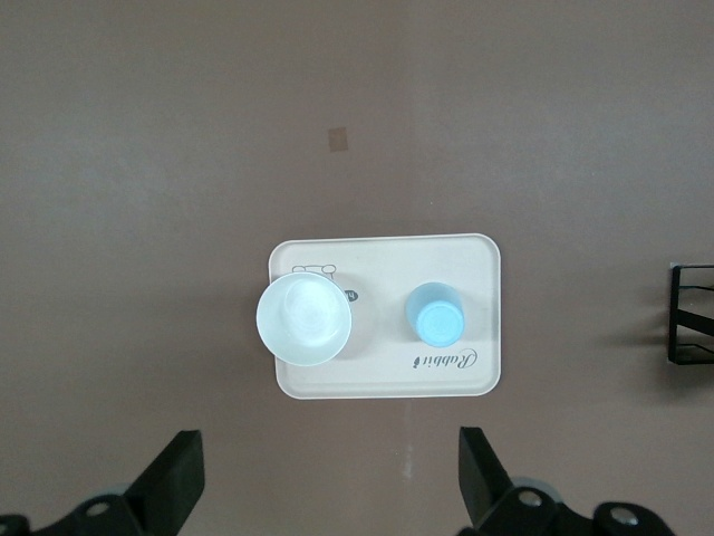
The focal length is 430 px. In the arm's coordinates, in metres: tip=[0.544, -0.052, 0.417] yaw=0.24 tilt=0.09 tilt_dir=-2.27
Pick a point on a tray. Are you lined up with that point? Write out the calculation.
Tray: at (379, 261)
Where the gripper would land: (375, 274)
Offset right in the picture ≈ 0.005 m
Offset up in the picture ≈ 0.017 m
Picture right, in the arm's axes = (cos(yaw), sin(yaw)) = (cos(0.24), sin(0.24)) = (0.971, 0.238)
Picture up, in the arm's axes = (-sin(yaw), cos(yaw)) = (-0.238, 0.971)
Move = offset right * picture right + offset up * picture up = 0.005 * (0.971, 0.238) + 0.017 * (-0.238, 0.971) = (0.001, 0.018) m
Target = tip + move = (0.544, -0.052) + (0.001, 0.018) = (0.545, -0.034) m
Distance to move = sqrt(0.001^2 + 0.018^2) = 0.018 m
Lined up (within 0.02 m)? 0.018 < 0.02, so yes
